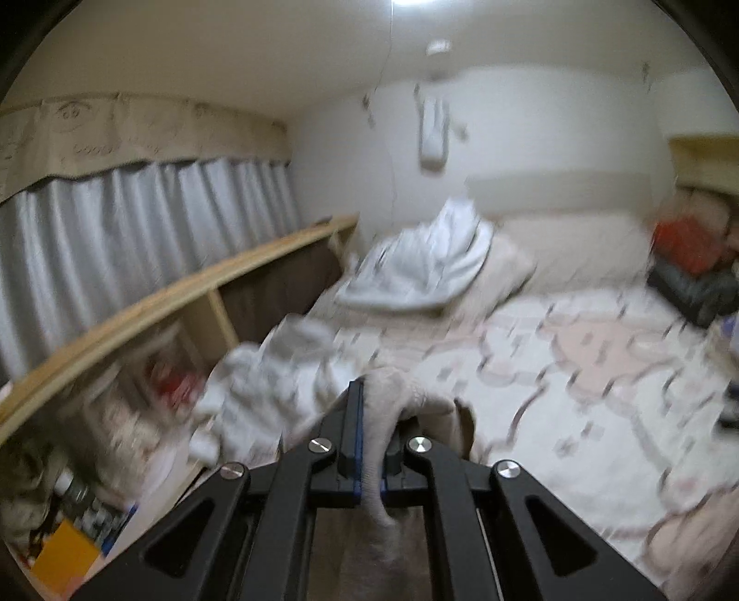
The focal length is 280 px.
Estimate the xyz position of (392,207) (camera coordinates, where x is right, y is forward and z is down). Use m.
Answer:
(0.127, 1.312, -0.526)

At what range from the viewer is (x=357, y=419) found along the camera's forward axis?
3.72 inches

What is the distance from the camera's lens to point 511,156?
1057 mm

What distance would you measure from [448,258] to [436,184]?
25.32 inches

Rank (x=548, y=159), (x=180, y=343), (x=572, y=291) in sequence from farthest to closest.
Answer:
1. (x=548, y=159)
2. (x=572, y=291)
3. (x=180, y=343)

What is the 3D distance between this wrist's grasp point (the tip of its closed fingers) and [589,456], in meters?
0.401

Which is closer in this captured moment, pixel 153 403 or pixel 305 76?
pixel 153 403

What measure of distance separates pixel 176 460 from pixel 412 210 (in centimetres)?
132.6

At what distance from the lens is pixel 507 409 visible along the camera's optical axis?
444 mm

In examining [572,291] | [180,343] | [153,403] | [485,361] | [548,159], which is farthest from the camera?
[548,159]

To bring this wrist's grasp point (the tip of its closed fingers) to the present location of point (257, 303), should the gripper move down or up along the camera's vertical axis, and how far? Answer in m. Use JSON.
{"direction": "up", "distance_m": 0.064}

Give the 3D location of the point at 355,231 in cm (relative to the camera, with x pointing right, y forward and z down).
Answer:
(-5.6, 140.6, -43.0)

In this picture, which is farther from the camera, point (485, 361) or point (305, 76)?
point (305, 76)

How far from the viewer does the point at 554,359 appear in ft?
1.702

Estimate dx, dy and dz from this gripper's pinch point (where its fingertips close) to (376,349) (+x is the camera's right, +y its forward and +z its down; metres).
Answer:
(0.026, 0.607, 0.054)

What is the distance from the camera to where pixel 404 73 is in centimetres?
95.1

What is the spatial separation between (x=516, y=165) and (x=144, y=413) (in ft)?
5.219

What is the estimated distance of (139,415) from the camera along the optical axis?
374 mm

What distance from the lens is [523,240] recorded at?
894 mm

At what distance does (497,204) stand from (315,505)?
1401mm

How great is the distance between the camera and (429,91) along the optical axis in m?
1.007

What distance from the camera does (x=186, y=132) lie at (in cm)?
65.8

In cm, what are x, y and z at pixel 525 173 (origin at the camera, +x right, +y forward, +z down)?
(75.8, 106.9, -67.5)

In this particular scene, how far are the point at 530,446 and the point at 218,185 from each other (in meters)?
1.151

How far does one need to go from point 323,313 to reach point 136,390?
0.572 metres

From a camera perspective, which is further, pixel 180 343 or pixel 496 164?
pixel 496 164

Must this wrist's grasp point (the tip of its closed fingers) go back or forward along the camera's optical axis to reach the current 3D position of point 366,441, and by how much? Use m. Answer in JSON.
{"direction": "back", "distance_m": 0.042}
